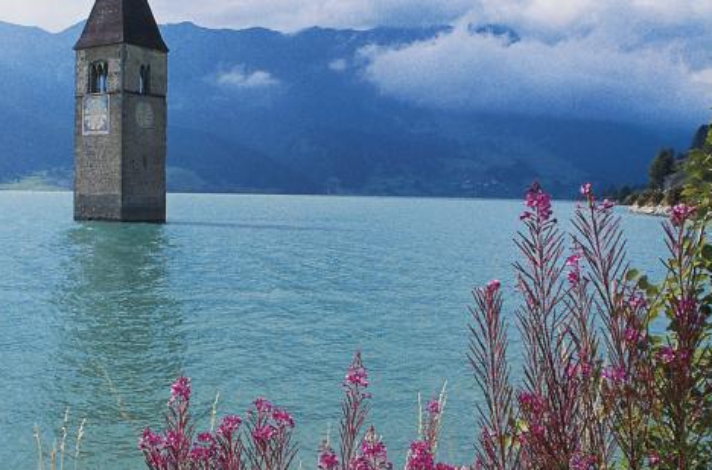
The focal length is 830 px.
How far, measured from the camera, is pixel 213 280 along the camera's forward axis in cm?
3160

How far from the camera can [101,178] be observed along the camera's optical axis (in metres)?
60.9

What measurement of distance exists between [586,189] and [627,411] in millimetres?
785

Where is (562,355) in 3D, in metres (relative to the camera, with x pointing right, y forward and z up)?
(0.65, 2.84, -0.40)

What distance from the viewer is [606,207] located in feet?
9.82

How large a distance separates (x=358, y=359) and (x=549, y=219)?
98 centimetres

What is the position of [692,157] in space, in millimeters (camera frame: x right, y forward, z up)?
(1395, 3829, 320)

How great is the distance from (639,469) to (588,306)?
23.1 inches

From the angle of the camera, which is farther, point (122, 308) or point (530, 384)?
point (122, 308)

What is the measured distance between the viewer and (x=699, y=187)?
382 centimetres

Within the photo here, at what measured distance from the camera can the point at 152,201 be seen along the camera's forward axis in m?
62.9

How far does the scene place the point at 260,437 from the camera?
9.24 ft

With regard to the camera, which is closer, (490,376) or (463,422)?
(490,376)

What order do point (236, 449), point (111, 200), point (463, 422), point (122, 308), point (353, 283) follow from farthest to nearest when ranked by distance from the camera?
1. point (111, 200)
2. point (353, 283)
3. point (122, 308)
4. point (463, 422)
5. point (236, 449)

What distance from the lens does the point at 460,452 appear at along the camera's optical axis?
11.3 meters

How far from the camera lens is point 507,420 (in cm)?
285

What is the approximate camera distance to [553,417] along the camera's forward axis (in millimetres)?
2661

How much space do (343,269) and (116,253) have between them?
39.5 ft

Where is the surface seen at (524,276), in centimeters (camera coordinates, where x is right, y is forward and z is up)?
(53, 283, -14)

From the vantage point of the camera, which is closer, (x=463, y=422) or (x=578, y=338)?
(x=578, y=338)

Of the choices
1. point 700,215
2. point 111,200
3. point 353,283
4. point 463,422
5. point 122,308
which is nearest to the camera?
point 700,215

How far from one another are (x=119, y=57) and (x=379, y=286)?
3561cm

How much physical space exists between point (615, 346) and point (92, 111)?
202 ft
